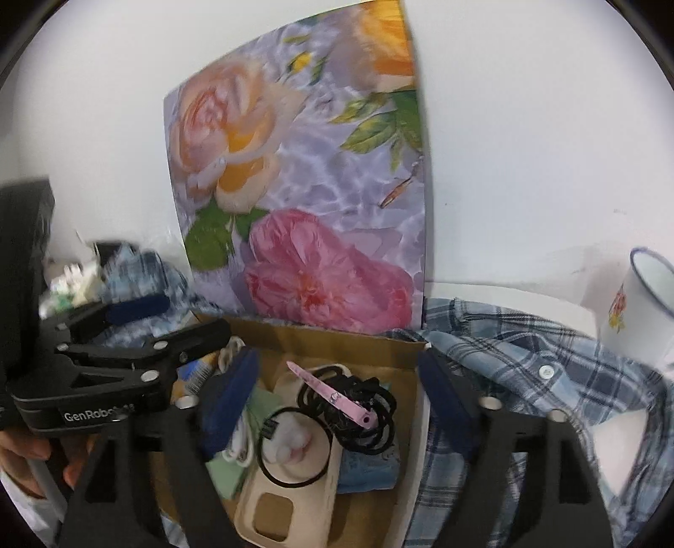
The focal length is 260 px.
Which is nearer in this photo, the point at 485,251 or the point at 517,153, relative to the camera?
the point at 517,153

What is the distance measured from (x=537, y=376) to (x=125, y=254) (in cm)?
59.3

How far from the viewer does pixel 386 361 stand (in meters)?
0.20

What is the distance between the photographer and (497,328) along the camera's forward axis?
0.19 metres

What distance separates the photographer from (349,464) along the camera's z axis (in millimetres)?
128

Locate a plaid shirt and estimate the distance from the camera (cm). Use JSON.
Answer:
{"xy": [527, 380], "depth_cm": 12.7}

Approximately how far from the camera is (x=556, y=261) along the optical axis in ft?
0.70

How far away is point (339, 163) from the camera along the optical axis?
7.11 inches

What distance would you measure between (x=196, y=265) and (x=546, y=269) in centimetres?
43.0

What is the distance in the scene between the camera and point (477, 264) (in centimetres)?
25.4

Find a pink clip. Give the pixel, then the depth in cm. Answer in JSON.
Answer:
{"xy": [332, 393], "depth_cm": 14.4}

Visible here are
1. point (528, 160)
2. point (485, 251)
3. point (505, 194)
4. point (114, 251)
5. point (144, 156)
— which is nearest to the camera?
point (528, 160)

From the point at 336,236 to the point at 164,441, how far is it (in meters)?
0.18

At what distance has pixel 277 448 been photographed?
13.5 centimetres

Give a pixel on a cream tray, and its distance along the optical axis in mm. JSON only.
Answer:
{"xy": [290, 498], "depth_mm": 122}

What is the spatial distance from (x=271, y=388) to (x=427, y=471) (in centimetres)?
14.1

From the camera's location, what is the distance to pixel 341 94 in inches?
6.08

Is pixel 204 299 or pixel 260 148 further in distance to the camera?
pixel 204 299

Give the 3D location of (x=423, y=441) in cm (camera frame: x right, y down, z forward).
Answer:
(5.0, 9.0, 12.0)

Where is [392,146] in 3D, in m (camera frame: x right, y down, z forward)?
(0.040, -0.094, 0.160)
